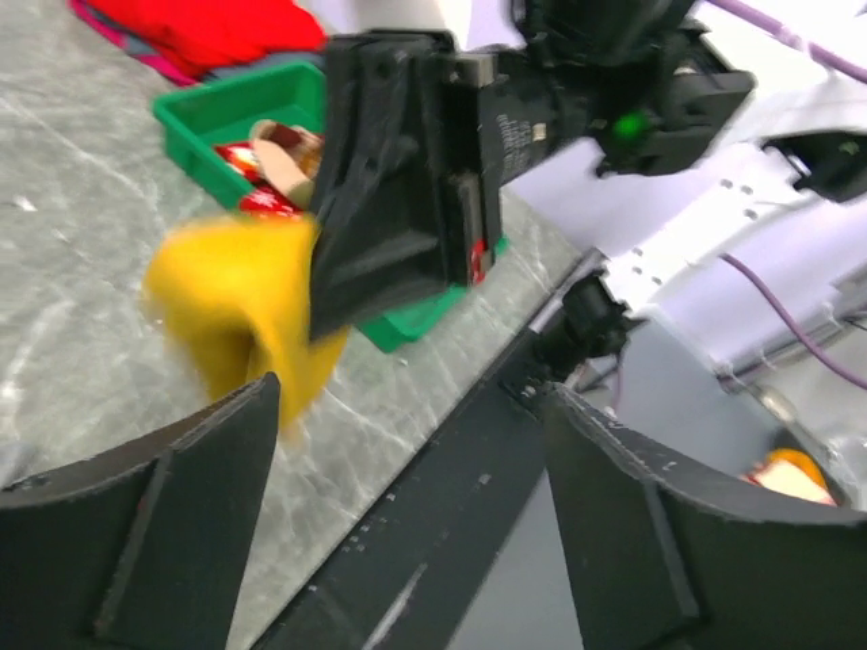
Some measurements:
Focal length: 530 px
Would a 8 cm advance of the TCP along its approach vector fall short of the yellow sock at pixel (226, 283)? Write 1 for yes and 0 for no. 0
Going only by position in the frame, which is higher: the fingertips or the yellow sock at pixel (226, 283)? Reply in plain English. In the frame, the yellow sock at pixel (226, 283) appears higher than the fingertips.
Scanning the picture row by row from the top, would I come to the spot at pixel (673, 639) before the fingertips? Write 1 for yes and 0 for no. 0.
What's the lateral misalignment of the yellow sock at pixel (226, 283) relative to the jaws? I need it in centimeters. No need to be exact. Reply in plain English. Lining my fingers up with the yellow sock at pixel (226, 283) takes a sideways move of 6 cm left.
